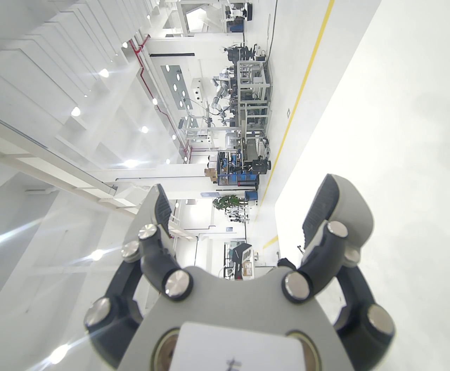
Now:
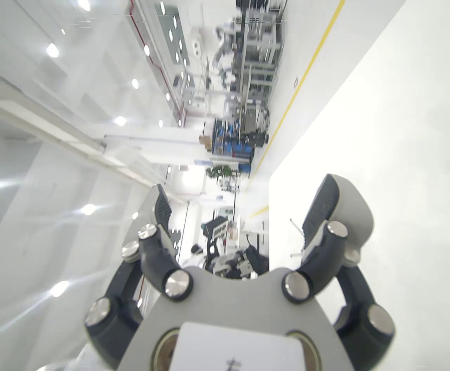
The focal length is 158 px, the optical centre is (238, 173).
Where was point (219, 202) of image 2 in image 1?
[230, 234]
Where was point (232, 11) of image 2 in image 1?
[225, 63]
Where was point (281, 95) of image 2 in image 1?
[277, 123]
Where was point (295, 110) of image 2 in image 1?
[292, 136]
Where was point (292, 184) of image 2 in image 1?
[296, 208]
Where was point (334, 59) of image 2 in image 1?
[318, 90]
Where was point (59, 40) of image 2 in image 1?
[82, 102]
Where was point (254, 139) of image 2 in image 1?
[257, 166]
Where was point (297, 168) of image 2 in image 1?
[298, 192]
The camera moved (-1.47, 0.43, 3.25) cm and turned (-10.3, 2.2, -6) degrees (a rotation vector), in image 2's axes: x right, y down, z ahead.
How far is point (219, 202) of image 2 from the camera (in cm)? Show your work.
Same point in image 1: (230, 234)
Lens distortion: small
Without the rotation = (230, 234) rotated by (10.3, -2.2, 6) degrees = (220, 202)
Parallax in x = 220 - 219 = 1 px, too small to triangulate
Depth: about 712.6 cm
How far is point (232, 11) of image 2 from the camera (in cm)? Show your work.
Same point in image 1: (225, 63)
Lens distortion: small
Without the rotation = (225, 63) rotated by (10.3, -2.2, 6) degrees = (231, 13)
Parallax in y = 13 - 11 = 2 px, too small to triangulate
Depth: about 465.0 cm
